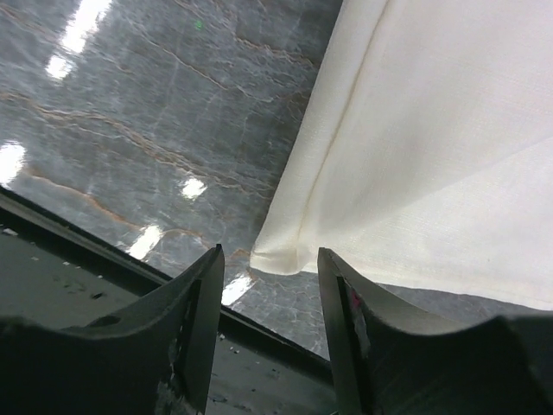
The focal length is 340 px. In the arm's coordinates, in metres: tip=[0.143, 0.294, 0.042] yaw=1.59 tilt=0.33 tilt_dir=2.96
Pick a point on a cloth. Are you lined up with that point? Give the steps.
Cloth: pixel (417, 175)
Going straight down, the gripper lands at: (267, 220)
Offset right in the picture ≈ 0.075 m
Offset up in the picture ≈ 0.023 m
Picture right, in the arm's axes = (cos(yaw), sin(yaw)) = (cos(1.59), sin(1.59)) = (-0.019, 1.000)
Picture up, in the arm's axes = (-sin(yaw), cos(yaw)) = (-1.000, -0.019)
Move = offset right × picture right + offset up × picture up = 0.075 × (-0.019, 1.000) + 0.023 × (-1.000, -0.019) = (-0.024, 0.075) m
New position = tip + move = (0.143, 0.294) + (-0.024, 0.075) = (0.119, 0.369) m
Distance to move = √((-0.024)² + 0.075²) = 0.079 m
Lined up (within 0.02 m)? 0.079 ≥ 0.02, so no
